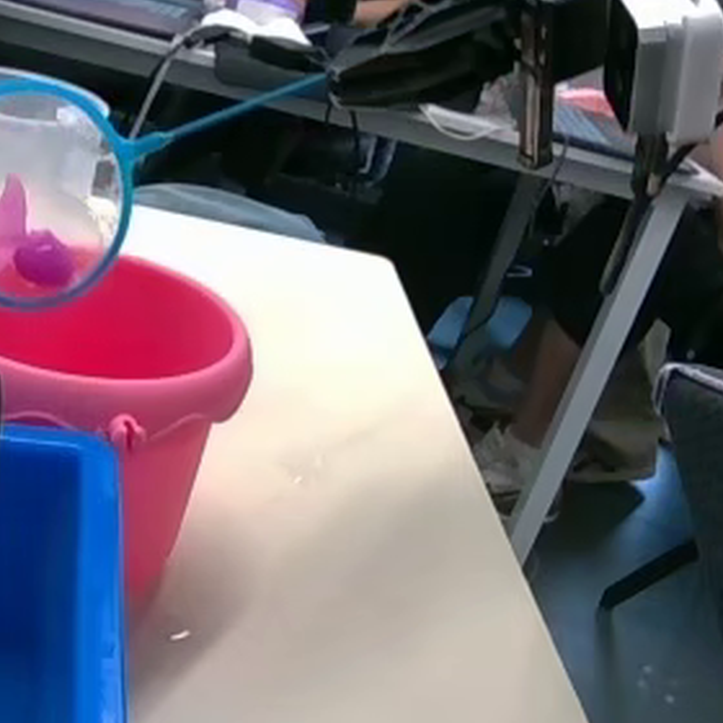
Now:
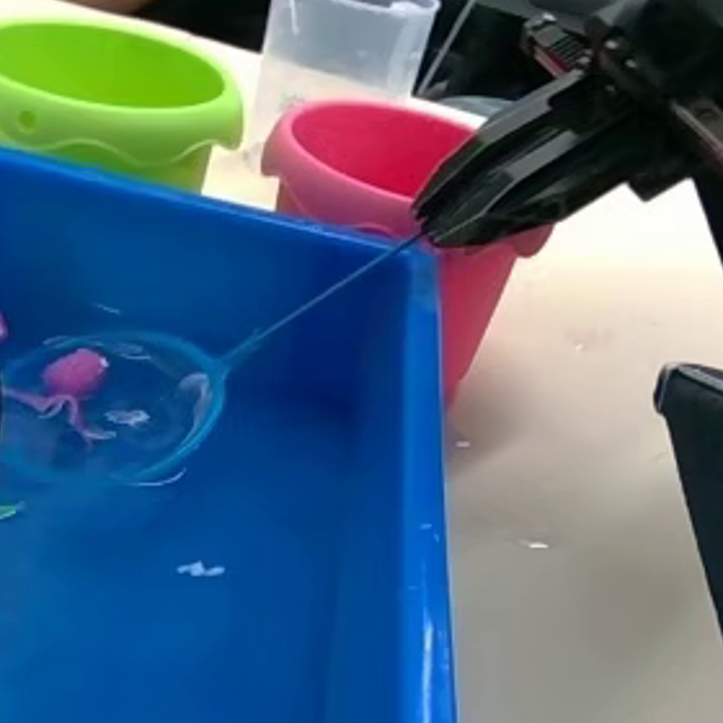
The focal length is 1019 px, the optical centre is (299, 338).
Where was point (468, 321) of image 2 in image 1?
[165, 503]
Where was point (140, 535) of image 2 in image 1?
out of view
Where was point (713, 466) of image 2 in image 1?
on the gripper
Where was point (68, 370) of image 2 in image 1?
out of view
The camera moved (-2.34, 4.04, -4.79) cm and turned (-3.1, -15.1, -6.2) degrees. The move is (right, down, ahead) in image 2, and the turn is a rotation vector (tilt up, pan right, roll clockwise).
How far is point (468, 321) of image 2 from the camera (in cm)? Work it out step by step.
Same point in image 1: (165, 503)
Lens distortion: small
Without the rotation = (165, 503) rotated by (3.1, 15.1, 6.2) degrees = (421, 446)
Disparity in y = 446 - 321 = 125 px
Pixels from centre = 446 - 338 = 108 px
Depth = (focal length × move down - pixels from centre × move ahead) / disparity = (1019 × 4.04 - 108 × (-4.79)) / 125 = (4116.76 - (-517.32)) / 125 = 4634.08 / 125 = 37.1 cm
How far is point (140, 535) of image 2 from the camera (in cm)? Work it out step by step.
Same point in image 1: out of view, so can't triangulate
Depth ≈ 29.8 cm
